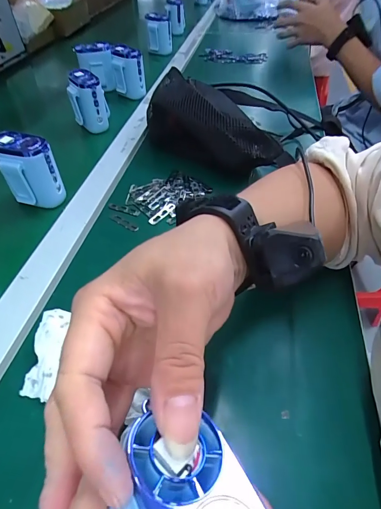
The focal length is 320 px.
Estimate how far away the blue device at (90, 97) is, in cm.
54.9
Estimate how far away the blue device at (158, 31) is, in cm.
87.3
